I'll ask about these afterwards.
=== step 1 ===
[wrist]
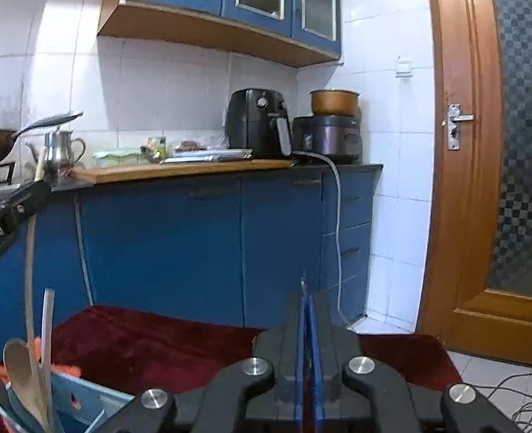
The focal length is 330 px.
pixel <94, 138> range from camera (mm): 1073
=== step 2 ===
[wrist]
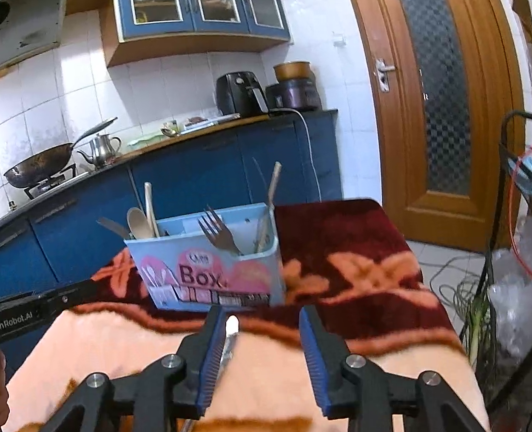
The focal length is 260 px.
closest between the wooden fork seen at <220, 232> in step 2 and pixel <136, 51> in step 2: wooden fork seen at <220, 232> in step 2
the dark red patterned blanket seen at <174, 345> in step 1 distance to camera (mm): 401
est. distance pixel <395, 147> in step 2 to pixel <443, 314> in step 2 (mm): 1243
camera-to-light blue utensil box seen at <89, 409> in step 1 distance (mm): 181
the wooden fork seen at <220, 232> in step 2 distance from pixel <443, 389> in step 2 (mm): 236
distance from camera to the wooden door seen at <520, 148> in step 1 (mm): 912
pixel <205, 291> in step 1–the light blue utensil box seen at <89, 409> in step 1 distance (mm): 730
